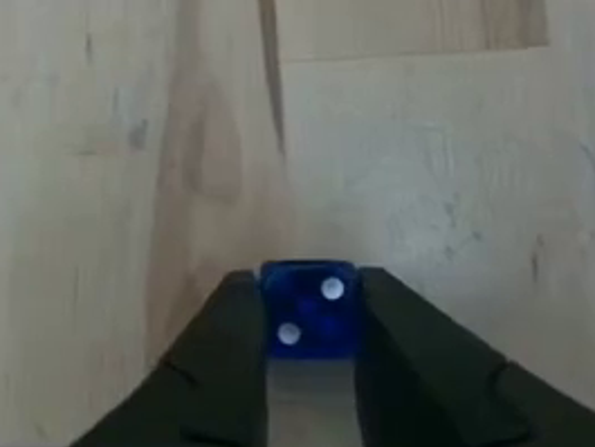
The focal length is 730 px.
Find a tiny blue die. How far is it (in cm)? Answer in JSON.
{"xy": [304, 313], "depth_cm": 10.4}
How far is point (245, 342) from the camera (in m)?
0.08
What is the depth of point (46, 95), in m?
0.12
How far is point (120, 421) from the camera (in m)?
0.06
